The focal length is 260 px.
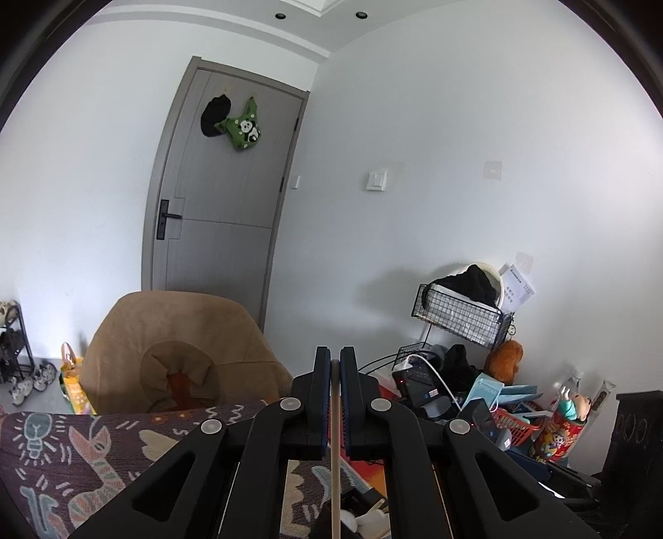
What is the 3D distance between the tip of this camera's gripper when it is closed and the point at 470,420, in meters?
0.368

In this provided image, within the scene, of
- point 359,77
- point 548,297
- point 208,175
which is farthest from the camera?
point 208,175

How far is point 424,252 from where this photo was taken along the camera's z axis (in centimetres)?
81.4

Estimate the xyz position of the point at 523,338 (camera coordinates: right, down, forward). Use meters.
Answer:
(0.517, 0.135, 0.545)

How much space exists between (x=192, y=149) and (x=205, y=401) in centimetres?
133.2

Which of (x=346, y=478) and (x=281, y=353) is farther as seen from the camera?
(x=281, y=353)

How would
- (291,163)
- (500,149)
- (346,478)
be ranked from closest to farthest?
1. (346,478)
2. (500,149)
3. (291,163)

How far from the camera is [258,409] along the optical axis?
1.537 feet

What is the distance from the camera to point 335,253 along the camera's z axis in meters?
1.183

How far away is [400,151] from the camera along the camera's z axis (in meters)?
0.872

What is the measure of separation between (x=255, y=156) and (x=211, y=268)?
0.751 m

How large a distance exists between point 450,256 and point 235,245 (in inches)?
50.19

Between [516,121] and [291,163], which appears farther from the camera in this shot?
[291,163]

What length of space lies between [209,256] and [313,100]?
4.050 feet

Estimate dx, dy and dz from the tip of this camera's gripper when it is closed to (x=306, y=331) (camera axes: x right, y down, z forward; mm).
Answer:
(-146, 200, 1237)

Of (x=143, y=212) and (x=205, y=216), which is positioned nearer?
(x=143, y=212)

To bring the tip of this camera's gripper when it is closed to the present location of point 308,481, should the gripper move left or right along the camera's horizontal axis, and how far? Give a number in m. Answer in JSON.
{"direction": "left", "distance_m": 0.040}

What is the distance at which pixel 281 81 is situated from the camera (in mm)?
1266

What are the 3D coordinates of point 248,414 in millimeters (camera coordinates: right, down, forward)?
(-168, 249, 443)

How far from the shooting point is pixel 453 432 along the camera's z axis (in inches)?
2.52

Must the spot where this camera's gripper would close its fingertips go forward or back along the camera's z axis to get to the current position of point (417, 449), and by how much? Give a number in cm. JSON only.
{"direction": "back", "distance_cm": 7.2}

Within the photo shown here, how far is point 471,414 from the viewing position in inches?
13.91

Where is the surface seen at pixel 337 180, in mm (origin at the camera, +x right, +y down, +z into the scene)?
(18, -528, 1177)

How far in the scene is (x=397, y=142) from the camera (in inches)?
34.73

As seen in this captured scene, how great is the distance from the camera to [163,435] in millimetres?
314

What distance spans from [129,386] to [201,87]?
1558 millimetres

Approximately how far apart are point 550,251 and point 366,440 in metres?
0.713
